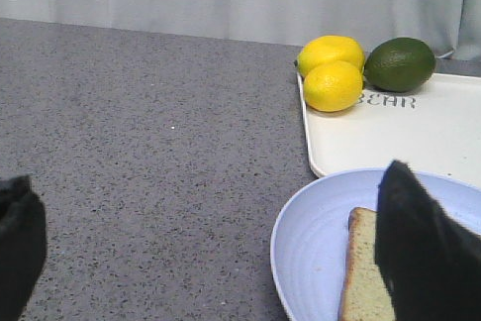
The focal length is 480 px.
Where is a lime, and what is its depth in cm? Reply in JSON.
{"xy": [400, 62], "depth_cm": 58.5}
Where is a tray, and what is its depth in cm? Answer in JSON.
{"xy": [460, 133], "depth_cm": 53.8}
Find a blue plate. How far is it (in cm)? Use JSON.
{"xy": [302, 241], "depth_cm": 36.1}
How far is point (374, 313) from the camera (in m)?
0.29
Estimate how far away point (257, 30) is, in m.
0.75
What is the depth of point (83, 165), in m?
0.44
